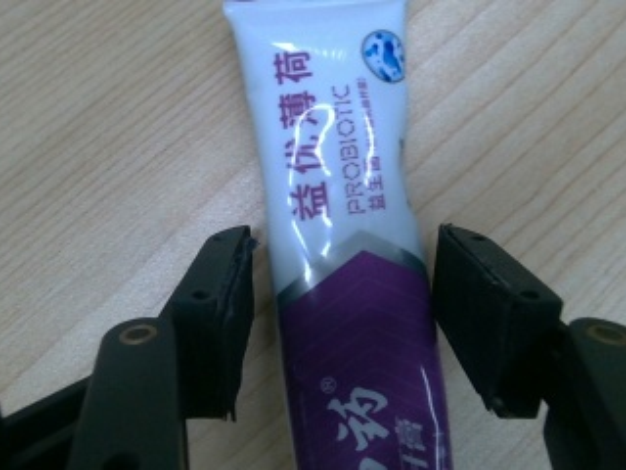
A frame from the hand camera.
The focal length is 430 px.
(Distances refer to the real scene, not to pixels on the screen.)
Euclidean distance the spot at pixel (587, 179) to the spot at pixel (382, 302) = 2.7 in
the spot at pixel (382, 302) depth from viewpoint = 3.7 in
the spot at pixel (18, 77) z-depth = 4.4 in
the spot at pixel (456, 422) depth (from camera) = 4.4 in
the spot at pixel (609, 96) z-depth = 4.5 in
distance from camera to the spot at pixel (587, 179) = 4.5 in
